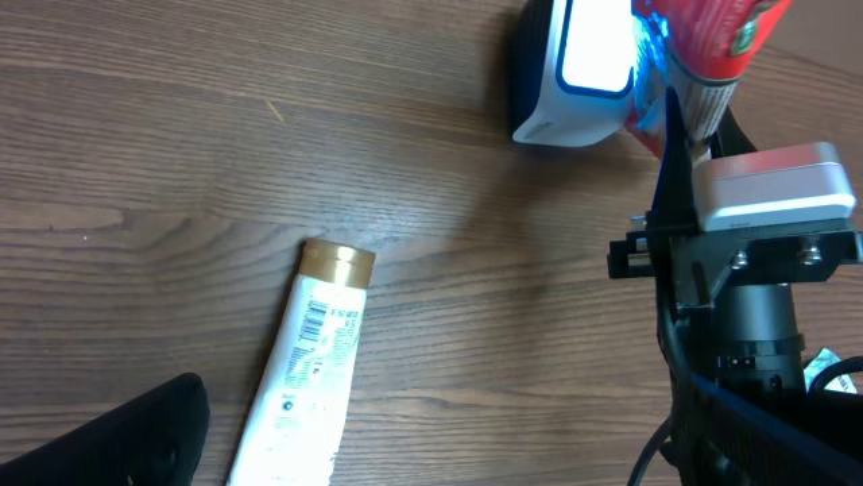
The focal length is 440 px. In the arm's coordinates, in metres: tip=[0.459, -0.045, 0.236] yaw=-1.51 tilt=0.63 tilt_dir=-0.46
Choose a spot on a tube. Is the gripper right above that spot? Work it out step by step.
Tube: pixel (294, 424)
Spot straight below the gripper: (323, 318)
Error right in the picture ≈ -0.015 m
Error up in the picture ≈ -0.069 m
Picture right, in the arm's axes = (cos(yaw), sin(yaw)) = (cos(-1.51), sin(-1.51)) = (0.061, -0.998)
Picture up, in the arm's axes = (-sin(yaw), cos(yaw)) = (0.998, 0.061)
Move = error right × picture right + error up × picture up = -0.015 × (0.061, -0.998) + (-0.069) × (0.998, 0.061) = (-0.070, 0.011) m
Goal = tip + move = (0.459, -0.045) + (-0.070, 0.011) = (0.389, -0.034) m
Length of the move = √((-0.070)² + 0.011²) = 0.071 m
Lined up (within 0.02 m)? 0.071 ≥ 0.02, so no
